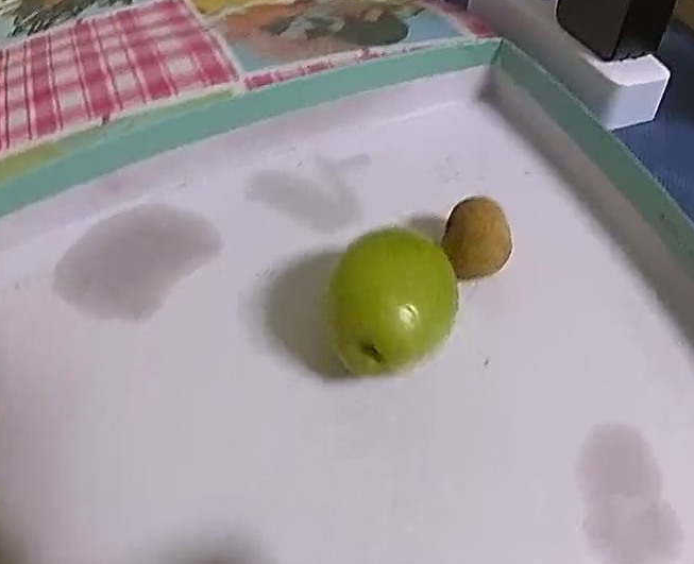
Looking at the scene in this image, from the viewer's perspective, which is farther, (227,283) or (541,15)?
(541,15)

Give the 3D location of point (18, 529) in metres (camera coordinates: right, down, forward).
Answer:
(-0.095, 0.070, 0.162)

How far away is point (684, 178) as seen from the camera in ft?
0.929

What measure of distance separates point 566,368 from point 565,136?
0.105 m

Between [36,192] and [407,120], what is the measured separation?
0.154 meters

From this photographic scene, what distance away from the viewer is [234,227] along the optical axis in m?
0.235

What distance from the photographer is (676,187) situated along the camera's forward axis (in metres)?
0.278

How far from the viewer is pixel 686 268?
8.66 inches

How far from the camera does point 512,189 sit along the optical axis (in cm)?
25.7

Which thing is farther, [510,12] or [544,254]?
[510,12]

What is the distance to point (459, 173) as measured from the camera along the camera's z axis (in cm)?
25.9

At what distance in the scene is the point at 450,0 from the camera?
36.9 cm

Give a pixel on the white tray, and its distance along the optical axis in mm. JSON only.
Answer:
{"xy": [246, 458], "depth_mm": 182}

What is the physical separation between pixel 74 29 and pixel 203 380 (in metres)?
0.261

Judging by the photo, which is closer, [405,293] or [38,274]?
[405,293]

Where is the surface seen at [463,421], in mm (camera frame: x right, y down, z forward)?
(36, 41, 193)

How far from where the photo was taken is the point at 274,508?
17.3 cm

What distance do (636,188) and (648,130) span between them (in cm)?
9.6
